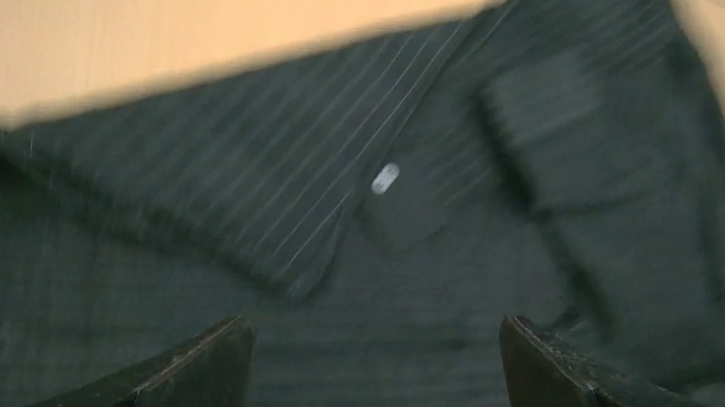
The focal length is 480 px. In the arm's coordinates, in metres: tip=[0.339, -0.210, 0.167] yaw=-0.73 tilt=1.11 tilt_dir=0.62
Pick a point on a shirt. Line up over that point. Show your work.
Shirt: at (368, 254)
Where the gripper would land: (284, 342)
Gap right in the picture ~ 0.052 m
Gap up in the picture ~ 0.057 m
Picture right, in the arm's axes = (cos(yaw), sin(yaw)) = (cos(-0.73), sin(-0.73)) = (0.745, -0.667)
Picture up, in the arm's axes = (-sin(yaw), cos(yaw)) = (0.667, 0.745)
Move = gap right * picture right + gap up * picture up = 0.052 * (0.745, -0.667) + 0.057 * (0.667, 0.745) = (0.077, 0.008) m
Goal = tip + move = (0.339, -0.210) + (0.077, 0.008) = (0.416, -0.202) m
Distance to move = sqrt(0.077**2 + 0.008**2) = 0.077 m
Lined up before the move (within 0.02 m)? 0.077 >= 0.02, so no
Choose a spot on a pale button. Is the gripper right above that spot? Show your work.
Pale button: at (385, 178)
Where the gripper would land: (284, 342)
Gap right in the picture ~ 0.063 m
Gap up in the picture ~ 0.110 m
Picture right, in the arm's axes = (cos(yaw), sin(yaw)) = (cos(-0.73), sin(-0.73)) = (0.745, -0.667)
Picture up, in the arm's axes = (-sin(yaw), cos(yaw)) = (0.667, 0.745)
Move = gap right * picture right + gap up * picture up = 0.063 * (0.745, -0.667) + 0.110 * (0.667, 0.745) = (0.120, 0.040) m
Goal = tip + move = (0.339, -0.210) + (0.120, 0.040) = (0.459, -0.170) m
Distance to move = sqrt(0.120**2 + 0.040**2) = 0.126 m
Lined up (within 0.02 m)? 0.126 >= 0.02, so no
